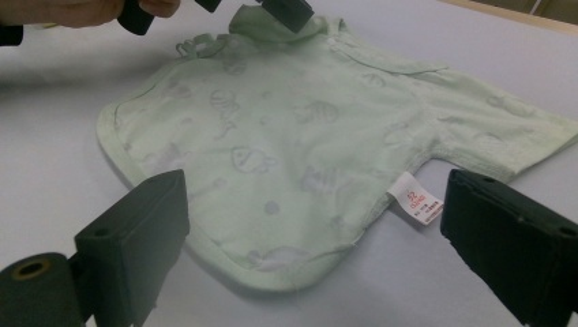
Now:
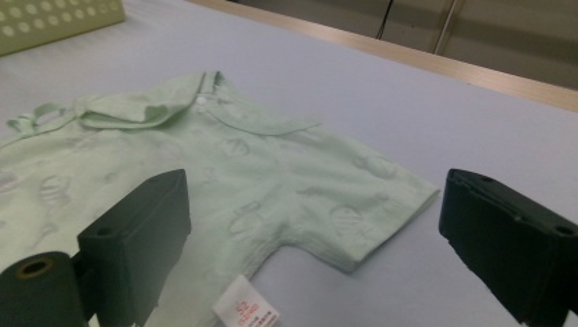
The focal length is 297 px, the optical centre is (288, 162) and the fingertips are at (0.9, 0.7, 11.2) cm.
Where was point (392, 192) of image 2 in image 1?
[535, 127]
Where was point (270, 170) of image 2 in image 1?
[408, 101]
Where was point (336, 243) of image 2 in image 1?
[488, 158]
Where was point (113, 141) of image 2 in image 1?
[260, 67]
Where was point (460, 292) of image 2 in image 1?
out of view
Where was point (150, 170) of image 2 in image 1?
[299, 92]
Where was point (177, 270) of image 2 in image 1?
[347, 164]
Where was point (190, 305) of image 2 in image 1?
[365, 189]
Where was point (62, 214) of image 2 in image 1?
[236, 117]
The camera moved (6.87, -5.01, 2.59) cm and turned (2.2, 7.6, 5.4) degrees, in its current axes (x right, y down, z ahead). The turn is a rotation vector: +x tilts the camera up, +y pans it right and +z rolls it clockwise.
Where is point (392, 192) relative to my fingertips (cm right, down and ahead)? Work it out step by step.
Match in image 1: (535, 127)
Lens distortion: small
Without the rotation = (535, 127) rotated by (-2.2, -7.6, -5.4) degrees = (470, 122)
Disparity in x = 470 - 392 = 78 px
Pixels from centre = 470 - 288 = 182 px
Depth = (focal length * move right - pixels from centre * move ahead) / disparity = (297 * 6.87 - 182 * 2.59) / 78 = (2040.39 - 471.38) / 78 = 1569.01 / 78 = 20.1 cm
Right of the camera = (x - centre x) * depth / focal length = (392 - 288) * 20.1 / 297 = 7.0 cm
Down from the camera = (y - centre y) * depth / focal length = (192 - 162) * 20.1 / 297 = 2.0 cm
Offset = (right, down, depth) - fingertips = (7.0, 2.0, 20.1) - (0.9, 0.7, 11.2) = (6.1, 1.3, 8.9) cm
Between the fingers? no
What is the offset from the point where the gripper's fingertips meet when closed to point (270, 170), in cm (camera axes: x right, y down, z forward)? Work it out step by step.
Match in image 1: (408, 101)
Lens distortion: small
Without the rotation = (408, 101) rotated by (-2.2, -7.6, -5.4) degrees = (358, 106)
Disparity in x = 358 - 270 = 88 px
Pixels from centre = 358 - 288 = 70 px
Depth = (focal length * move right - pixels from centre * move ahead) / disparity = (297 * 6.87 - 70 * 2.59) / 88 = (2040.39 - 181.3) / 88 = 1859.09 / 88 = 21.1 cm
Right of the camera = (x - centre x) * depth / focal length = (270 - 288) * 21.1 / 297 = -1.3 cm
Down from the camera = (y - centre y) * depth / focal length = (170 - 162) * 21.1 / 297 = 0.6 cm
Offset = (right, down, depth) - fingertips = (-1.3, 0.6, 21.1) - (0.9, 0.7, 11.2) = (-2.2, -0.1, 9.9) cm
Between the fingers? no
